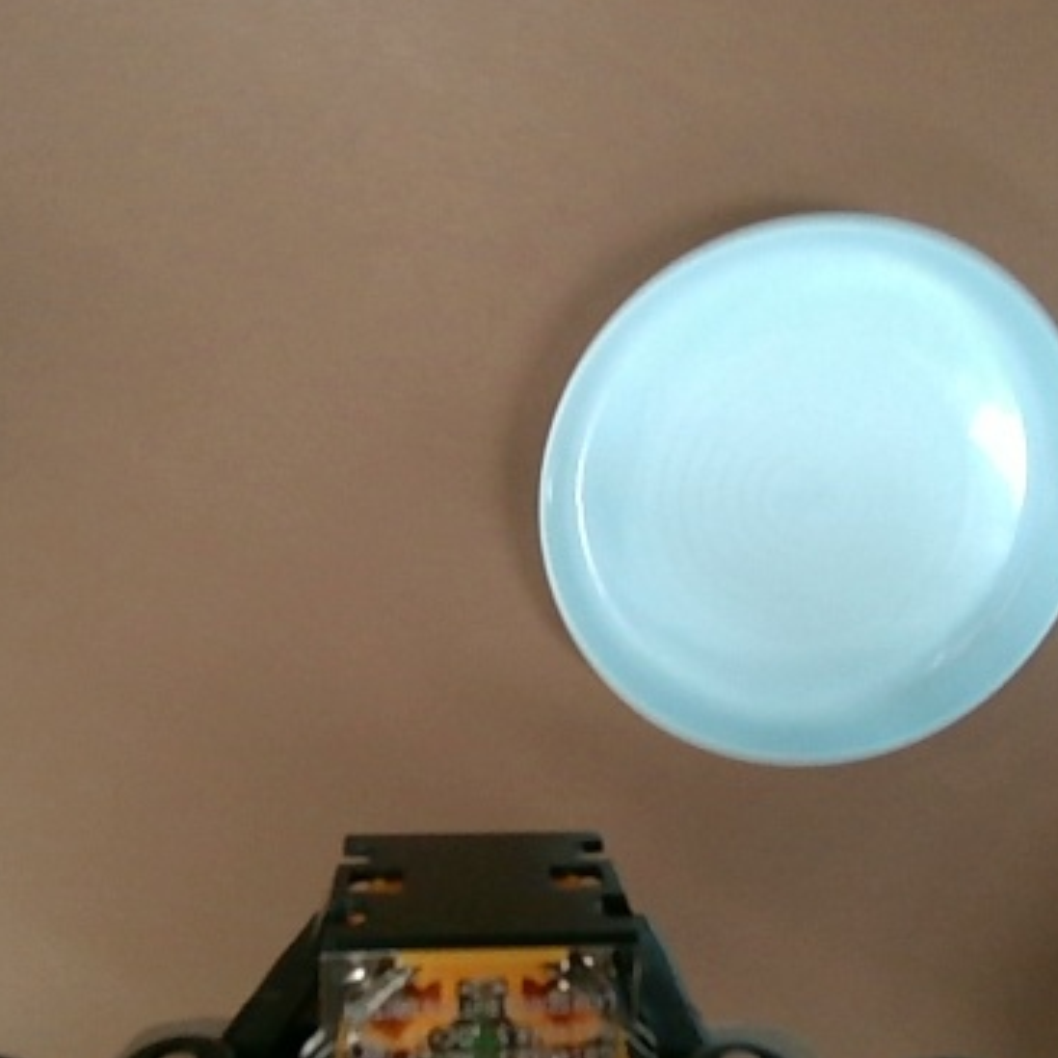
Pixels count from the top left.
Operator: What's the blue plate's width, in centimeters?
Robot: 18.8 centimeters.
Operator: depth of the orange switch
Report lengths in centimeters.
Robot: 12.1 centimeters.
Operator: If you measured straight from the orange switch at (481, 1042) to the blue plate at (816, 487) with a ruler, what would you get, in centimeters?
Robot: 29.7 centimeters.
